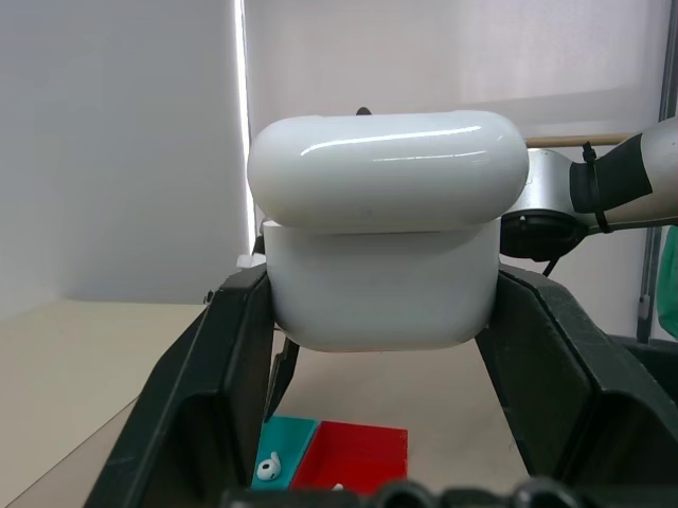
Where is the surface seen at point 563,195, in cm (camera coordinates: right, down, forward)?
(15.8, -4.3, 29.3)

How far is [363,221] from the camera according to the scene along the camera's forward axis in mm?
75

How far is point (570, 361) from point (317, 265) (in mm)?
48

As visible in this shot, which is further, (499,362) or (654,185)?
(654,185)

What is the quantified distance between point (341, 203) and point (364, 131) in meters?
0.013

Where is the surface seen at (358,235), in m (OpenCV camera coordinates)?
(0.004, -0.004, 0.083)

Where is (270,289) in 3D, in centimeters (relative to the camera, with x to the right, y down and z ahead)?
(-1.5, 0.7, 9.1)

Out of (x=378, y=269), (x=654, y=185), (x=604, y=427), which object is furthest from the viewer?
(x=654, y=185)

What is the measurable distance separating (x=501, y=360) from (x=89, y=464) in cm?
39.2

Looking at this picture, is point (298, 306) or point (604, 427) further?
point (298, 306)

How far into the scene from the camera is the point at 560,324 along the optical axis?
6.7 centimetres

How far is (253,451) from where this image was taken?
0.073m

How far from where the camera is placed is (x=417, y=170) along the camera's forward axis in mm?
69

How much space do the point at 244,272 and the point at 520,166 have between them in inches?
2.34

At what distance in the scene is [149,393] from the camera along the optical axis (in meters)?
0.061

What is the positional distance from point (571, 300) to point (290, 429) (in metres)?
0.310

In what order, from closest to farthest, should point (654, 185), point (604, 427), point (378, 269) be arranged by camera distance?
point (604, 427)
point (378, 269)
point (654, 185)

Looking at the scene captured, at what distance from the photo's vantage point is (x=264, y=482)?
12.13 inches

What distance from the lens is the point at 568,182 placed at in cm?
29.6

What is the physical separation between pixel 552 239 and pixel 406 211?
0.878 ft

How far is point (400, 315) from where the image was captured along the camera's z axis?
8.8 centimetres

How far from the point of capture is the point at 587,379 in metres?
0.060

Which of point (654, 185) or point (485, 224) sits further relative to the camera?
point (654, 185)
